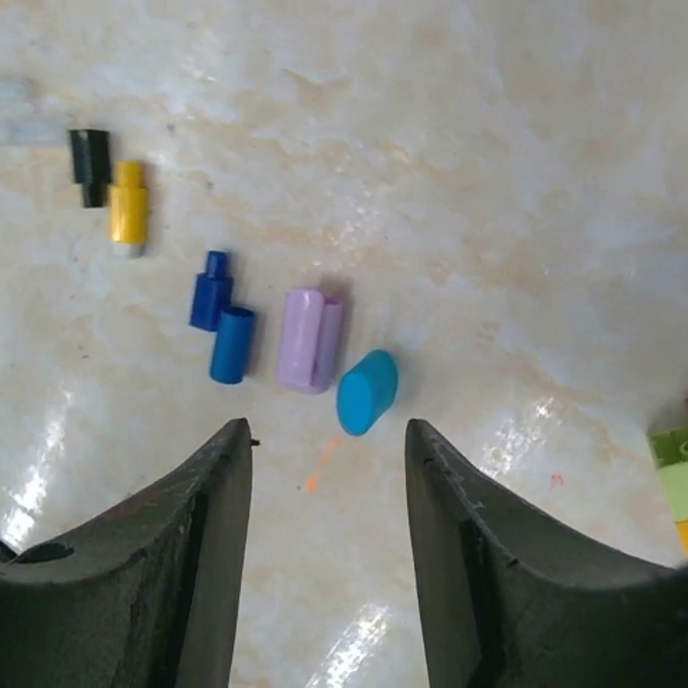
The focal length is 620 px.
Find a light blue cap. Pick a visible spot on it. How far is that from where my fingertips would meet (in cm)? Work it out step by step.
Where the fingertips would meet: at (329, 434), depth ≈ 14.9 cm
Light blue cap: at (367, 392), depth ≈ 22.8 cm
Ahead = object depth − fingertip depth = 22.8 − 14.9 = 7.9 cm
Right of the fingertips ≈ 1.2 cm
Down from the fingertips ≈ -0.4 cm
Distance = √(ahead² + right² + down²) = √(7.9² + 1.2² + (-0.4)²) = 8.0 cm
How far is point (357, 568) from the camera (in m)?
0.28
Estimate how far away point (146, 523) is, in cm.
8.5
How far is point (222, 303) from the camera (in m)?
0.27
